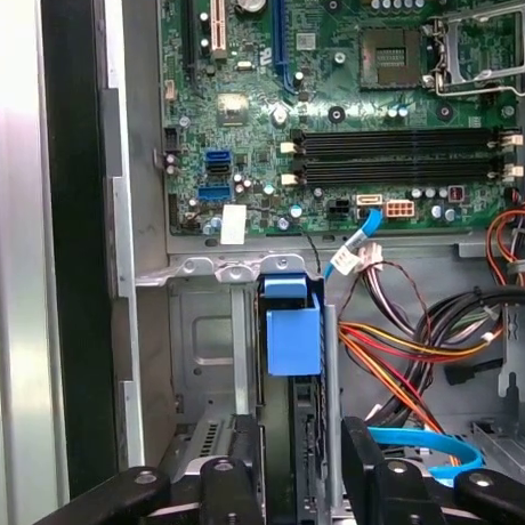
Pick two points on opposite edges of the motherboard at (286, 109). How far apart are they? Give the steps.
Actual size ≈ 24.4 cm
Endpoints: (163, 109), (516, 109)
Size in the image = 516 - 163 = 353 px
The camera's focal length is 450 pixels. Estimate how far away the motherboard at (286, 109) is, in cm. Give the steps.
Depth = focal length * actual size / size in the image = 450 * 24.4 / 353 = 31.1 cm
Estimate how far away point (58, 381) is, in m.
0.344
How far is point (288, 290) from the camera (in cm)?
17.2
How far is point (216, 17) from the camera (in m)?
0.298
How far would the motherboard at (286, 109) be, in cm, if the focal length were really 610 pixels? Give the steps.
Depth = focal length * actual size / size in the image = 610 * 24.4 / 353 = 42.2 cm
